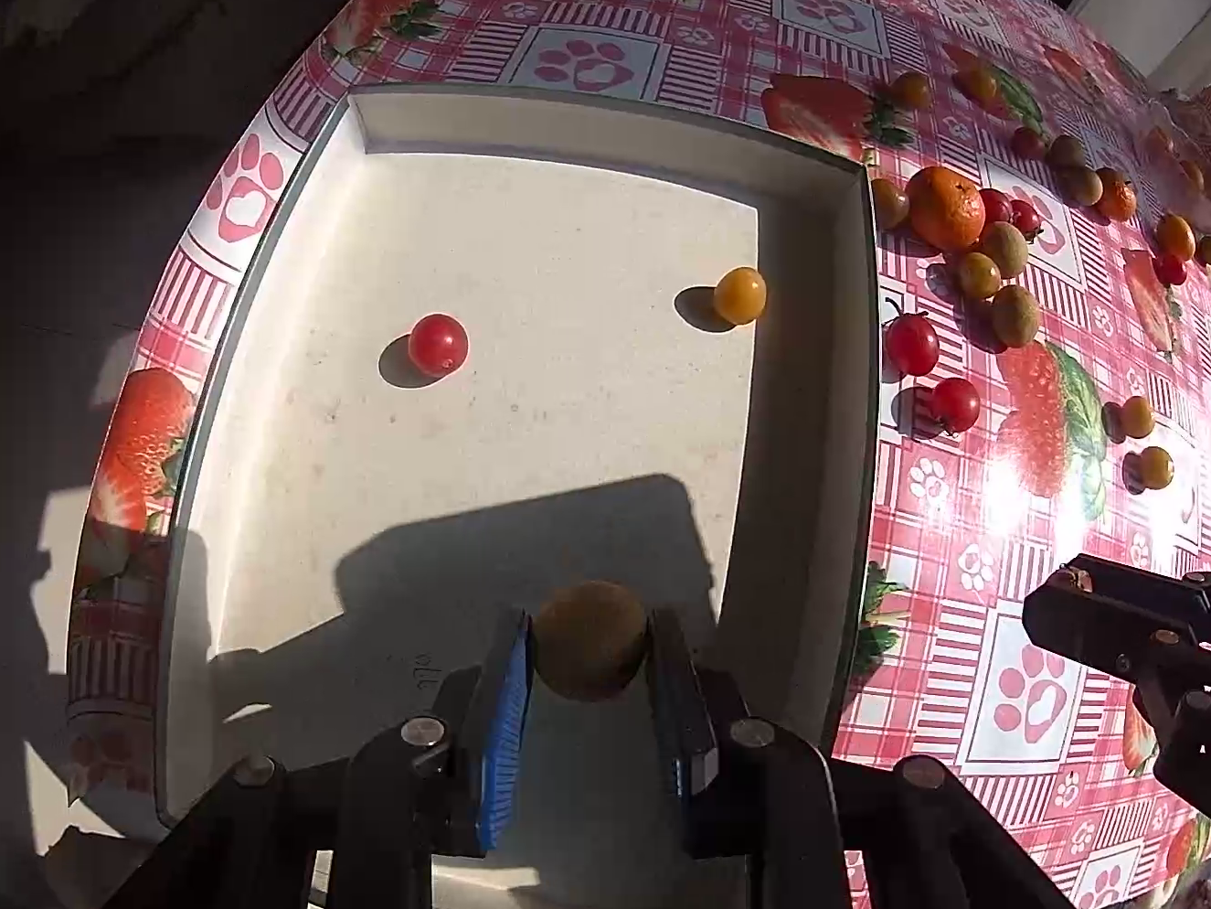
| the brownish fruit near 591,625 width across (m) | 0.022 |
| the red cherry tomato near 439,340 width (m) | 0.020 |
